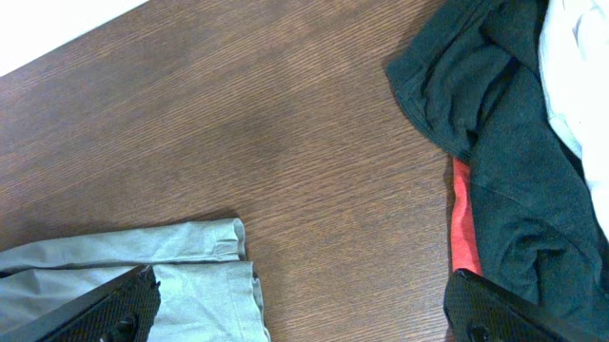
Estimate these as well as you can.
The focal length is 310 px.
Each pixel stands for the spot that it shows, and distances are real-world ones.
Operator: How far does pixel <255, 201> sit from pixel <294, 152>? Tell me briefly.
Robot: Taking depth into account, pixel <294, 152> and pixel <255, 201> are 5cm apart.
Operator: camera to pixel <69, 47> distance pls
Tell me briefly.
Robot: The photo places pixel <69, 47> at a depth of 32cm.
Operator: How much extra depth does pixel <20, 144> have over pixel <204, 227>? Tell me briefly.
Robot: The range offset of pixel <20, 144> beyond pixel <204, 227> is 6cm.
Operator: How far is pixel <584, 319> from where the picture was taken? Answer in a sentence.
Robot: The distance between the camera and pixel <584, 319> comes out to 18cm.
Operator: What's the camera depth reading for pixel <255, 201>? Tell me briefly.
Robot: The camera sees pixel <255, 201> at a depth of 25cm.
